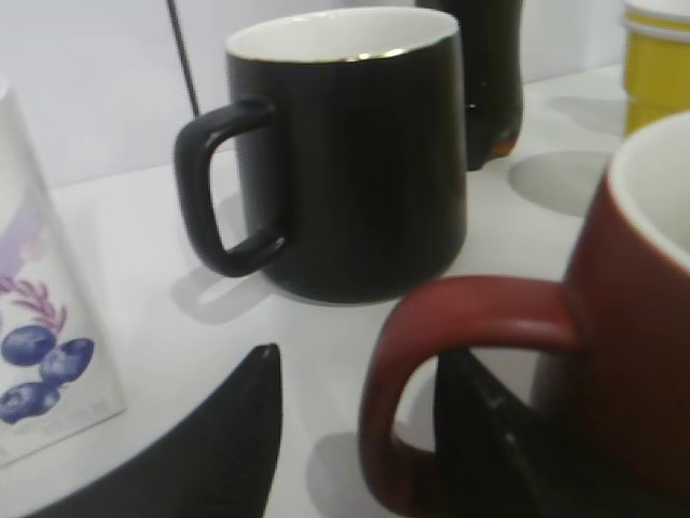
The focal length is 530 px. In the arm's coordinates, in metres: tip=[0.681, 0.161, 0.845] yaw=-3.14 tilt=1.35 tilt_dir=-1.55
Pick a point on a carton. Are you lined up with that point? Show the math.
Carton: at (42, 323)
Going straight down, the gripper lands at: (364, 472)
Error right in the image ≈ -0.078 m
Error up in the image ≈ 0.019 m
Image right, in the arm's axes = (cos(yaw), sin(yaw)) = (cos(-3.14), sin(-3.14)) = (-1.000, -0.002)
Image up, in the arm's axes = (-sin(yaw), cos(yaw)) = (0.002, -1.000)
Move = error right × image right + error up × image up = -0.078 × (-1.000, -0.002) + 0.019 × (0.002, -1.000) = (0.078, -0.019) m
Goal = tip + move = (0.681, 0.161) + (0.078, -0.019) = (0.759, 0.142) m
Length of the move = √(0.078² + (-0.019)²) = 0.080 m
Lined up (within 0.02 m)? 0.080 ≥ 0.02, so no
